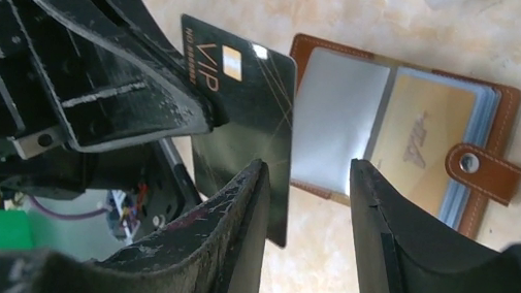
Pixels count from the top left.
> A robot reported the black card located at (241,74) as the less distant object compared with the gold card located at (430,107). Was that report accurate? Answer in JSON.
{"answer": "yes"}
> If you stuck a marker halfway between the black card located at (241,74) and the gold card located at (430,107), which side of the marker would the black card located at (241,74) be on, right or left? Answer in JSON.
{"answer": "left"}
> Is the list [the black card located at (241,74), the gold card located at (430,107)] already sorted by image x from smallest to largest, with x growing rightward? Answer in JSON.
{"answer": "yes"}
